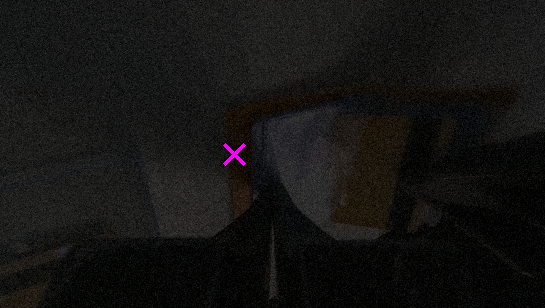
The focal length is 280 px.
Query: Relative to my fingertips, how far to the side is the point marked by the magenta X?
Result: left 0.7 inches
